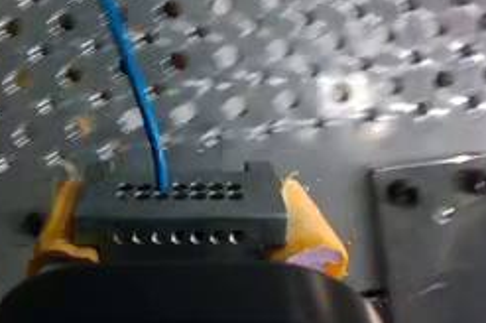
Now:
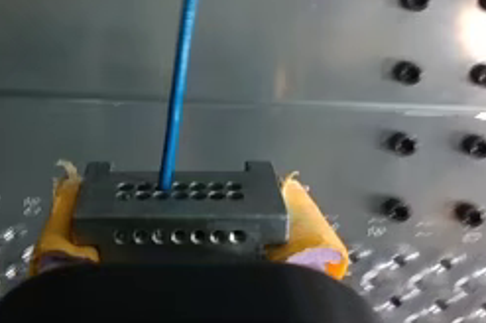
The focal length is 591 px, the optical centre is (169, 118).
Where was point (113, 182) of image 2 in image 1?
on the gripper
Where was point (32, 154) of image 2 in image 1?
out of view
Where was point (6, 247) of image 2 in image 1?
out of view
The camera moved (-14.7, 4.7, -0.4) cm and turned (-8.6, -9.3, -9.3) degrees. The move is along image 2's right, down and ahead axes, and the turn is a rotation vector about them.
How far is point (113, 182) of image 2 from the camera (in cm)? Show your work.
In image 1: it moves with the camera, so can't triangulate
Depth by eye ≈ 12.9 cm
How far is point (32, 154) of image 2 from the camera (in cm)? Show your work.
In image 1: out of view, so can't triangulate
Depth by eye ≈ 27.9 cm
